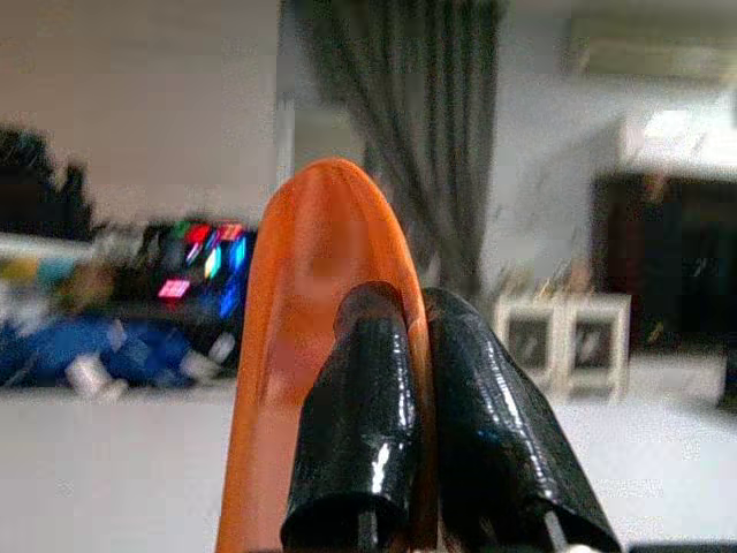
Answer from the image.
Prompt: Is the spot at (x=78, y=347) less than 2000 millimetres away from where the picture was taken?
Response: yes

Prompt: Compute the depth of the spot at (x=329, y=370) in camera coordinates. (Unit: millimeters) Tell me briefly.
Response: Its depth is about 66 millimetres.

Prompt: Depth check: which is nearer the camera, the spot at (x=296, y=228) or the spot at (x=401, y=370)? Tell me briefly.
Response: The spot at (x=401, y=370), I think.

Prompt: From the camera's point of view, is the spot at (x=585, y=480) or the spot at (x=401, y=263) farther away? Tell me briefly.
Response: the spot at (x=401, y=263)

